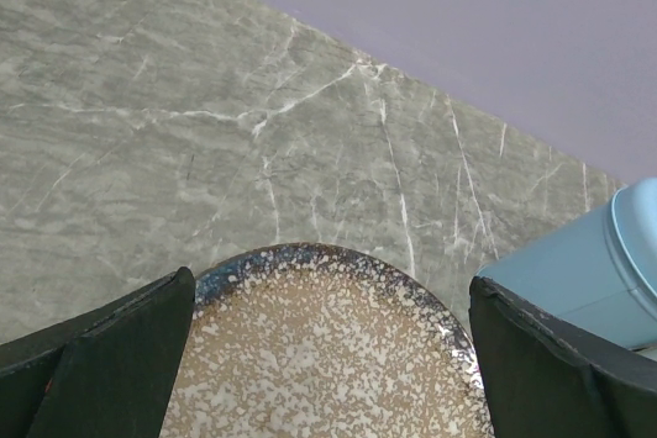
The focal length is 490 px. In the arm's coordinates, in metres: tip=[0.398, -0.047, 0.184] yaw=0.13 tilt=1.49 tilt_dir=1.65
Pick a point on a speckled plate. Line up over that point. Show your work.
Speckled plate: at (330, 384)
Spot straight below the gripper: (191, 398)
Gap right in the picture ≈ 0.085 m
Gap up in the picture ≈ 0.020 m
Picture right, in the arm's axes = (cos(yaw), sin(yaw)) = (cos(0.13), sin(0.13)) = (0.992, 0.130)
Picture up, in the arm's axes = (-sin(yaw), cos(yaw)) = (-0.130, 0.992)
Move = gap right × picture right + gap up × picture up = 0.085 × (0.992, 0.130) + 0.020 × (-0.130, 0.992) = (0.082, 0.031) m
Target = tip + move = (0.398, -0.047) + (0.082, 0.031) = (0.480, -0.016) m
Distance to move = √(0.082² + 0.031²) = 0.088 m
Already lined up (within 0.02 m)? 0.088 ≥ 0.02, so no
